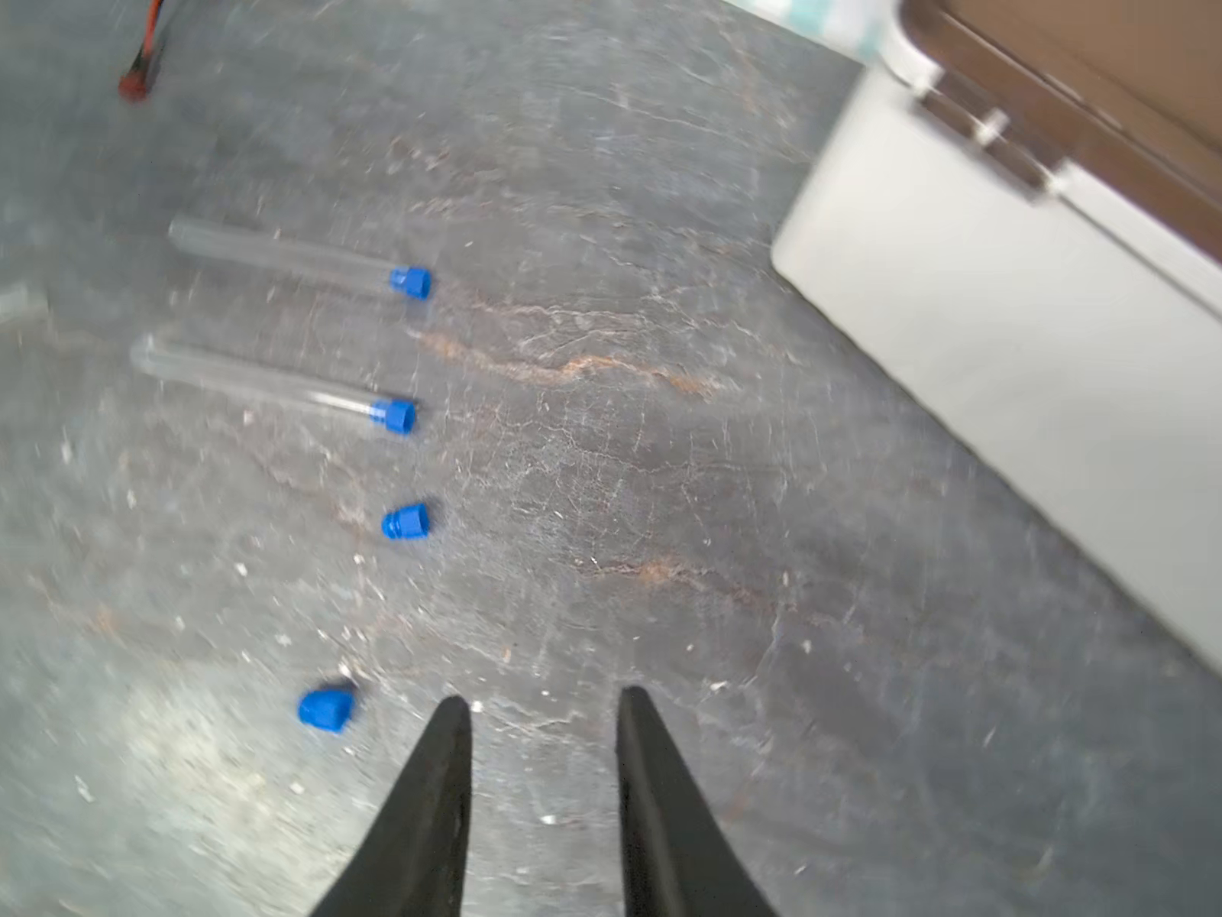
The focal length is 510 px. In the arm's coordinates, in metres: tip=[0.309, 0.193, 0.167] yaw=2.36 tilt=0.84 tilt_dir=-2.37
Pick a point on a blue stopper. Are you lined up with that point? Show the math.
Blue stopper: at (407, 523)
Spot straight below the gripper: (533, 692)
Gap right in the image ≈ -0.063 m
Gap up in the image ≈ 0.071 m
Image right, in the arm's axes = (cos(yaw), sin(yaw)) = (cos(2.36), sin(2.36)) = (-0.710, 0.704)
Image up, in the arm's axes = (-sin(yaw), cos(yaw)) = (-0.704, -0.710)
Move = gap right × image right + gap up × image up = -0.063 × (-0.710, 0.704) + 0.071 × (-0.704, -0.710) = (-0.005, -0.095) m
Target = tip + move = (0.309, 0.193) + (-0.005, -0.095) = (0.304, 0.098) m
Length of the move = √((-0.005)² + (-0.095)²) = 0.095 m
Lined up (within 0.02 m)? 0.095 ≥ 0.02, so no
